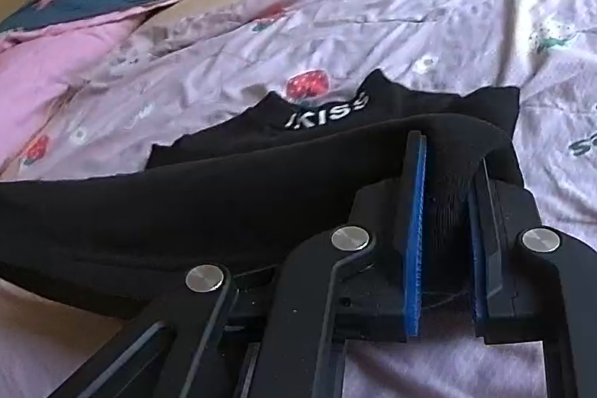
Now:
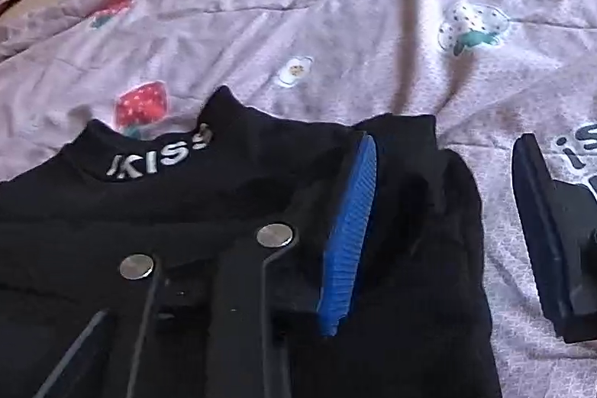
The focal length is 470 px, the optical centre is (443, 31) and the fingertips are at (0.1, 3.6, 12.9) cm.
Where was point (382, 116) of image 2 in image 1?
[486, 87]
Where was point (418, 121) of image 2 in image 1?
[509, 90]
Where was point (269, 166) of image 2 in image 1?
[408, 115]
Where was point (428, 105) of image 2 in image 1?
[517, 81]
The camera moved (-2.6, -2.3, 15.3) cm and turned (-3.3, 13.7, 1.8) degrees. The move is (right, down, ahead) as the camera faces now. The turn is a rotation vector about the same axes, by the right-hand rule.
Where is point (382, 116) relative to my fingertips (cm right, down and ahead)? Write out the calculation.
In image 1: (486, 87)
Lens distortion: small
With the camera's turn undone = (486, 87) rotated by (3.3, -13.7, -1.8) degrees = (374, 60)
Disparity in y = 60 - 116 = -56 px
Pixels from centre = 60 - 31 = 29 px
Depth = (focal length * move down - pixels from centre * move ahead) / disparity = (470 * (-2.3) - 29 * 15.3) / (-56) = (-1081 - 443.7) / (-56) = -1524.7 / (-56) = 27.2 cm
Right of the camera = (x - centre x) * depth / focal length = (382 - 443) * 27.2 / 470 = -3.5 cm
Down from the camera = (y - centre y) * depth / focal length = (116 - 31) * 27.2 / 470 = 4.9 cm
From the fingertips = (right, down, depth) - fingertips = (-3.5, 4.9, 27.2) - (0.1, 3.6, 12.9) = (-3.6, 1.3, 14.3) cm
Between the fingers? no
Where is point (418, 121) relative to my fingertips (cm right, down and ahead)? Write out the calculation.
In image 1: (509, 90)
Lens distortion: small
With the camera's turn undone = (509, 90) rotated by (3.3, -13.7, -1.8) degrees = (397, 62)
Disparity in y = 62 - 121 = -59 px
Pixels from centre = 62 - 31 = 31 px
Depth = (focal length * move down - pixels from centre * move ahead) / disparity = (470 * (-2.3) - 31 * 15.3) / (-59) = (-1081 - 474.3) / (-59) = -1555.3 / (-59) = 26.4 cm
Right of the camera: about -1.4 cm
Down from the camera: about 5.2 cm
From the fingertips = (right, down, depth) - fingertips = (-1.4, 5.2, 26.4) - (0.1, 3.6, 12.9) = (-1.5, 1.6, 13.5) cm
Between the fingers? no
